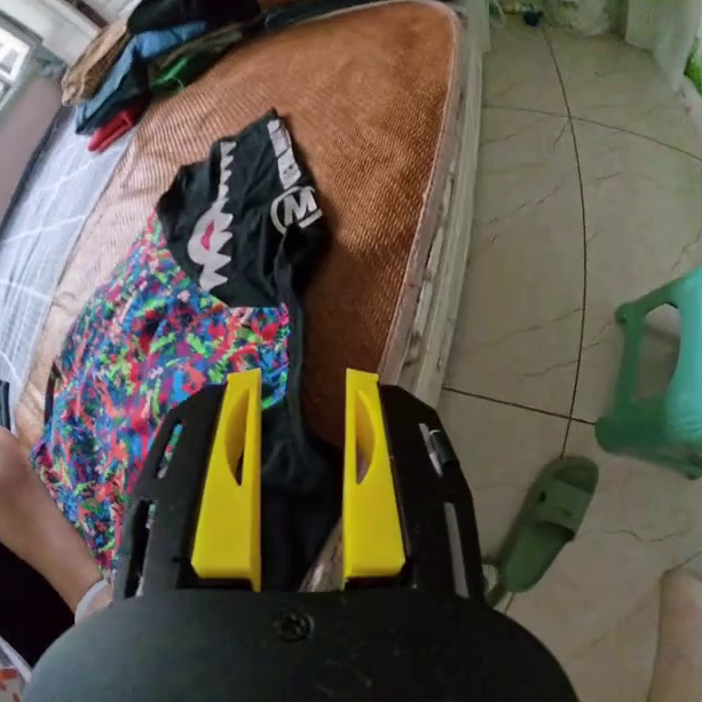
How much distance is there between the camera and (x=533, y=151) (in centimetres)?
96.4

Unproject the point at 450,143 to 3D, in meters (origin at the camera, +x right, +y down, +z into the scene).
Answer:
(0.127, -0.256, 0.349)

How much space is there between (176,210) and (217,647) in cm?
52.0

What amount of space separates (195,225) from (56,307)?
20.71 inches

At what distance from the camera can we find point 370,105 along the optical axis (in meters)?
0.38

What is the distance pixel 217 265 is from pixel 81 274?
19.22 inches

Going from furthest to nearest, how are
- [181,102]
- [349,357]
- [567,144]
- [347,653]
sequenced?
1. [567,144]
2. [181,102]
3. [349,357]
4. [347,653]

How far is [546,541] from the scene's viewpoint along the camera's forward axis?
0.63m

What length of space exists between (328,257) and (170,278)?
209 mm

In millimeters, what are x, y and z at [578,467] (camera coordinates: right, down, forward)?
(596, 282, 685)

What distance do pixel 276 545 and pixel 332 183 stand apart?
388 mm

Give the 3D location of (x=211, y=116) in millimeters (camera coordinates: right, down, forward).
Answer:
(-273, -495, 533)

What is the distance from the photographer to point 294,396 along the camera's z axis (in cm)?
25.7

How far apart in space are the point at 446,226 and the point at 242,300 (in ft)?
0.78

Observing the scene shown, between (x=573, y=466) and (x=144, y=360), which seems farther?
(x=573, y=466)

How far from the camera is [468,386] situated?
86.4 cm

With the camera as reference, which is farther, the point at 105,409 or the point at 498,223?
the point at 498,223

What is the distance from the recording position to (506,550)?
0.69 metres

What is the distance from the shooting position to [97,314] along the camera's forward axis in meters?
0.40

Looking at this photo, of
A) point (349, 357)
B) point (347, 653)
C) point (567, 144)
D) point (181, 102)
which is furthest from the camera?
point (567, 144)

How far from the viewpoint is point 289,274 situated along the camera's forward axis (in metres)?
0.30

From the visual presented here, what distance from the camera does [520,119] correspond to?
3.316 ft
